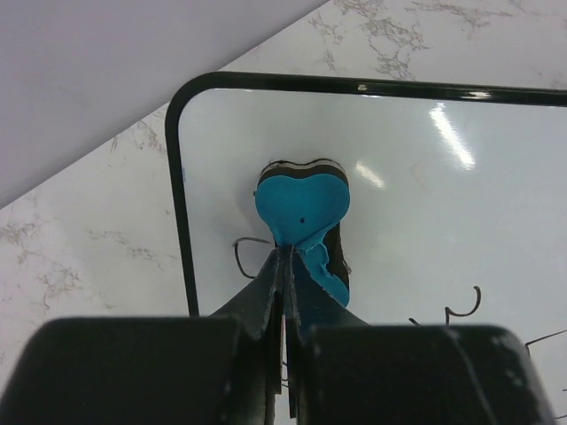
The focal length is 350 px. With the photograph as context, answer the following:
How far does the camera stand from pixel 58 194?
33.9 centimetres

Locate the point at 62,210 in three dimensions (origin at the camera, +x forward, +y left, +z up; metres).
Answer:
(0.337, 0.221, 0.003)

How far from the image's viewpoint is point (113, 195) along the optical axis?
339 millimetres

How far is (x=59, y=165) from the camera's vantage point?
0.342 metres

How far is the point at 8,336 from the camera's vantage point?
1.037 feet

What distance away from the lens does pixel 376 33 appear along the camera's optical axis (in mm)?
374

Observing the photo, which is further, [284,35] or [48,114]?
[284,35]

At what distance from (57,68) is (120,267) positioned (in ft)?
0.575

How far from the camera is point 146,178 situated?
342 millimetres

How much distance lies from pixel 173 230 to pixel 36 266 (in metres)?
0.134

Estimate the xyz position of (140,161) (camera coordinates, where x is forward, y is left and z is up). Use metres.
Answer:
(0.345, 0.148, 0.052)

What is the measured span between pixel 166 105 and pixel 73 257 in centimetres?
17.4

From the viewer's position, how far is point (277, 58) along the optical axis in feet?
1.207

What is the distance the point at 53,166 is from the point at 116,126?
0.236 feet

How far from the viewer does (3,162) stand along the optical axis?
11.90 inches

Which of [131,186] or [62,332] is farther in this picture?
[131,186]

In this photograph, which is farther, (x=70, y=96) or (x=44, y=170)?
(x=44, y=170)
